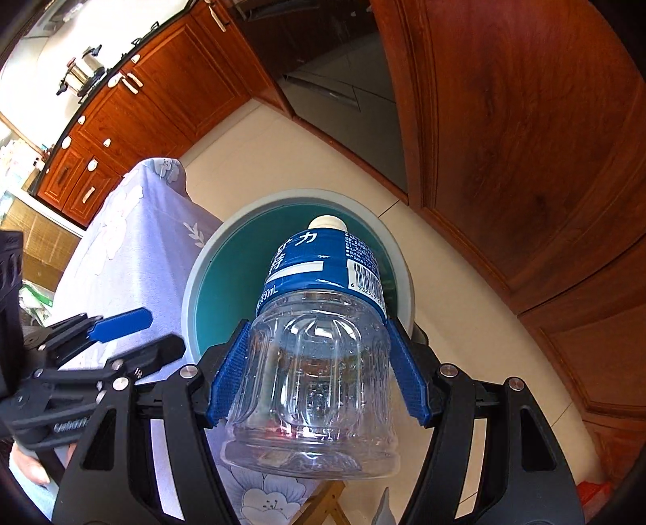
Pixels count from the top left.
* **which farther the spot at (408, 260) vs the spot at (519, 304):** the spot at (408, 260)
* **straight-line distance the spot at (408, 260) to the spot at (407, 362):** 22 in
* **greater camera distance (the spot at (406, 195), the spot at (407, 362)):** the spot at (406, 195)
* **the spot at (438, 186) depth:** 16 in
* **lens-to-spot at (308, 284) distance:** 4 in
